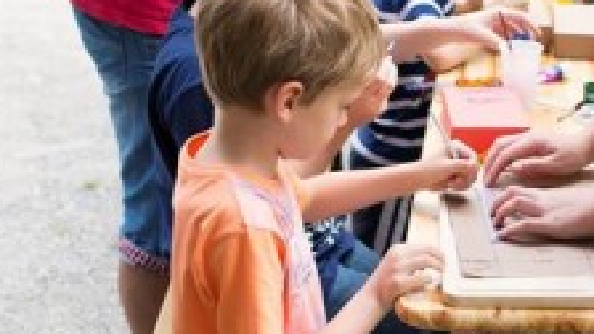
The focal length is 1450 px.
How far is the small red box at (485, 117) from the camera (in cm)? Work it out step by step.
Opposite edges: (442, 121), (530, 121)
True size ≈ 14.4 cm
Apparent size = 530 − 442 = 88 px
Depth = focal length × true size / apparent size = 1450 × 14.4 / 88 = 237.3 cm
